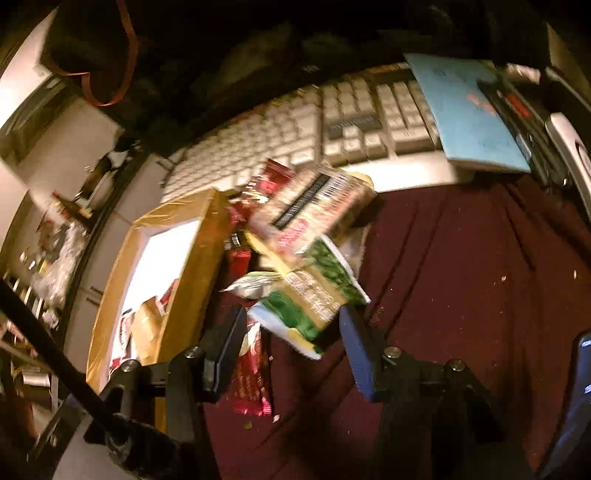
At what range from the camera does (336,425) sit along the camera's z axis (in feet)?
0.34

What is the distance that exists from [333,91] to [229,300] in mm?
252

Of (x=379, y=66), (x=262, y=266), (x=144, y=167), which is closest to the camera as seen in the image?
(x=262, y=266)

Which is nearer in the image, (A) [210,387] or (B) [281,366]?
(A) [210,387]

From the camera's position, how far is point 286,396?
12.6 cm

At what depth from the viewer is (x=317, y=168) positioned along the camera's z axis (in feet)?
0.60

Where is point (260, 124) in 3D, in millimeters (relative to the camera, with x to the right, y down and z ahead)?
(-42, -160, 258)

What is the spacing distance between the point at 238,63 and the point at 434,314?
1.081 ft

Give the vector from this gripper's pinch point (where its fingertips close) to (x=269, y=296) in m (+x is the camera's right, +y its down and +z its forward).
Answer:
(-0.016, -0.008, 0.008)

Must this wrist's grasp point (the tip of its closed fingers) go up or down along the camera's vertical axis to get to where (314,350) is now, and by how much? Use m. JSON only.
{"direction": "down", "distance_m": 0.025}

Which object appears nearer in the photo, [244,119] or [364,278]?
[364,278]

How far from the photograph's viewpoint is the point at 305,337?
4.98 inches

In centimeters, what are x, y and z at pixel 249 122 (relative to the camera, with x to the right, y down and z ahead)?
(-5.9, -17.3, 27.2)

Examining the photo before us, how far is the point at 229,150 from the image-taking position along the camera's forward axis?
273 mm

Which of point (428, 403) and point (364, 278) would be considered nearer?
point (428, 403)

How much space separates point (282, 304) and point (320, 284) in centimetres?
2.5

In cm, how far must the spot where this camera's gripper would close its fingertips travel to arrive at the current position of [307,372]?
4.2

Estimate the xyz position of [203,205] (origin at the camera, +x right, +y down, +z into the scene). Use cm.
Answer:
(-10.4, -5.1, 24.7)

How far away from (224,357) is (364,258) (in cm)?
11.0

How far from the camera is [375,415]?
0.319 ft

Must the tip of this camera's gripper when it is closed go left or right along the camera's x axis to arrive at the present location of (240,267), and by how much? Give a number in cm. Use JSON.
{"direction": "left", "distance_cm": 4.3}

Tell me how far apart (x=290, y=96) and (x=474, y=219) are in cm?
25.4

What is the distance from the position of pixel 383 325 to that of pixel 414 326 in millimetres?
19

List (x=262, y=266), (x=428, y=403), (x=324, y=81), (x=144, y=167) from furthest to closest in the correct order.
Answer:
(x=144, y=167) → (x=324, y=81) → (x=262, y=266) → (x=428, y=403)

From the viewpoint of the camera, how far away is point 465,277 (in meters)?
0.11

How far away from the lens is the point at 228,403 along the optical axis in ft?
0.46

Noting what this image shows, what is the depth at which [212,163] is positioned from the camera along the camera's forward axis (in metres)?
0.28
